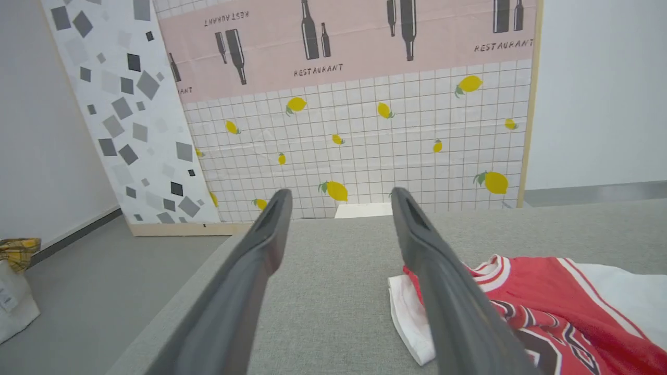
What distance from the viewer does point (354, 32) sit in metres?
0.827

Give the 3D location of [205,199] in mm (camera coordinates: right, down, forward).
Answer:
(-589, 97, 1166)

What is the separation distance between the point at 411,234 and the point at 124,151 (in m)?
1.449

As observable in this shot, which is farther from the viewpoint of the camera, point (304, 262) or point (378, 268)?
point (304, 262)

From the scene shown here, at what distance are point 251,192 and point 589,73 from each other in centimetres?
140.0

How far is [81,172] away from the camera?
4.703 feet

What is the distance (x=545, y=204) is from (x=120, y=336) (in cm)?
168.9

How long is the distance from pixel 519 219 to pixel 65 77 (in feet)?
5.704

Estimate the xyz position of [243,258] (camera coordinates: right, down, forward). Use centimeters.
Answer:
(-2.6, 2.3, 7.3)

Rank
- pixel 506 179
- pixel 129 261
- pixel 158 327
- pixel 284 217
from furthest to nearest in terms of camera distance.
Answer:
pixel 129 261 → pixel 506 179 → pixel 158 327 → pixel 284 217

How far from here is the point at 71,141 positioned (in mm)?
1380

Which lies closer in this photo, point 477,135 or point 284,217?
point 284,217

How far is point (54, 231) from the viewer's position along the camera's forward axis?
1307 millimetres

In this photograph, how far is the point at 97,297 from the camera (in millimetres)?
940

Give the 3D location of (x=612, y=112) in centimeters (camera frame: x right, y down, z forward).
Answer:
(107.9, -25.2, 92.1)

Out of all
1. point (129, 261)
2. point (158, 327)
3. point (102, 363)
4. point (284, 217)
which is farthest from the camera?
point (129, 261)

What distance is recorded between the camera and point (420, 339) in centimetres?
24.8

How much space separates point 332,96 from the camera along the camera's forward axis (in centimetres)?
90.9

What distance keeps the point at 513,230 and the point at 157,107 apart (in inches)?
49.13

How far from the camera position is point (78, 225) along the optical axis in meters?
1.429

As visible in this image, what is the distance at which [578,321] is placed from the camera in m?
0.215

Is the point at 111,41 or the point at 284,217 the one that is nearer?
the point at 284,217

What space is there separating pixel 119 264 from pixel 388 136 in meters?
1.329
